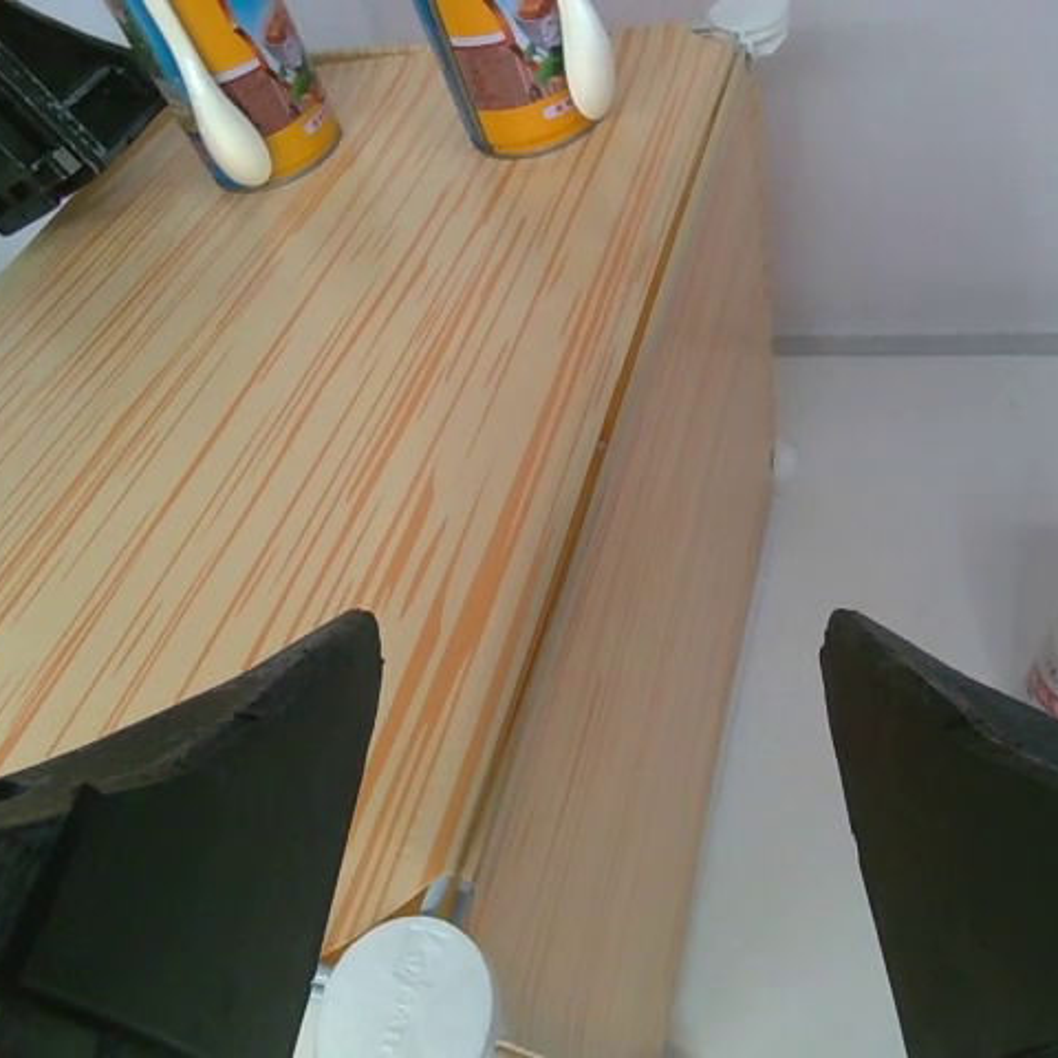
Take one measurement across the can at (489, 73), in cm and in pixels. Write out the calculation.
True size ≈ 4.7 cm
Endpoints: (449, 85), (562, 53)
Size in pixels = √((562 − 449)² + (85 − 53)²) = 117 px
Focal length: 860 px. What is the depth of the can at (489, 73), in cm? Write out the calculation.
Depth = focal length × true size / size in pixels = 860 × 4.7 / 117 = 34.5 cm
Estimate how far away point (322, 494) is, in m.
0.259
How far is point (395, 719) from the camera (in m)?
0.205
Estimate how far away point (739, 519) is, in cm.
47.3
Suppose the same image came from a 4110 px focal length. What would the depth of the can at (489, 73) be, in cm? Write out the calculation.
Depth = focal length × true size / size in pixels = 4110 × 4.7 / 117 = 165.1 cm
